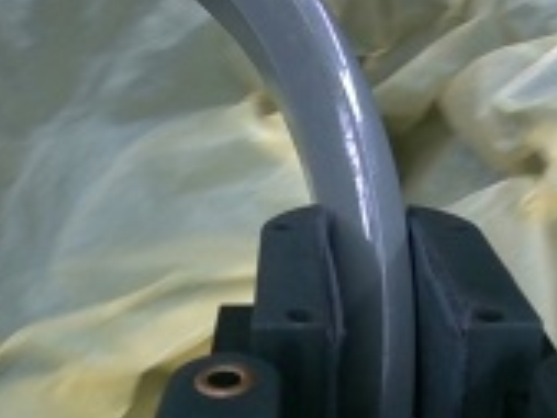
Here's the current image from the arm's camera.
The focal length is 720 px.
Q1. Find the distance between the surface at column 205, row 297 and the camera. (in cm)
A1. 24.7 centimetres

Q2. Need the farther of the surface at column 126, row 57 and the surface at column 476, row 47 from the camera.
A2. The surface at column 126, row 57

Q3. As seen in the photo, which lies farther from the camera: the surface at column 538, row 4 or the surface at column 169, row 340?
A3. The surface at column 169, row 340

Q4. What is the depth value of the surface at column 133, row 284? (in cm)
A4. 25.5 centimetres

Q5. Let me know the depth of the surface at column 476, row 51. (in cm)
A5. 22.8 centimetres

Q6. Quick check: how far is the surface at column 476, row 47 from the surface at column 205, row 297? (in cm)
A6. 12.2 centimetres

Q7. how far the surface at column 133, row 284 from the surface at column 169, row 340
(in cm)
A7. 2.7 centimetres

